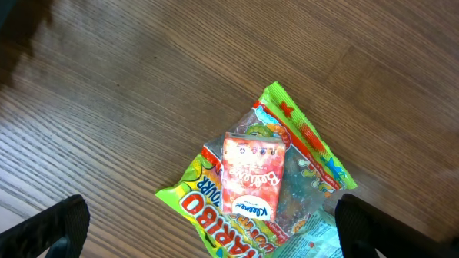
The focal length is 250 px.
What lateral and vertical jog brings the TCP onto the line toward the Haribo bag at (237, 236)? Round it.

right by 2 cm, then down by 14 cm

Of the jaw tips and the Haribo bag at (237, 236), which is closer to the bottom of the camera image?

the Haribo bag at (237, 236)

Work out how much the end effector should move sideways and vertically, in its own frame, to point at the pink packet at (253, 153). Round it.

right by 3 cm, then down by 4 cm

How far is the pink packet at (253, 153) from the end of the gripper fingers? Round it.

12 cm

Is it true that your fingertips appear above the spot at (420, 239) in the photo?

yes

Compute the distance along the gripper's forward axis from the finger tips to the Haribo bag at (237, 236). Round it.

10 cm

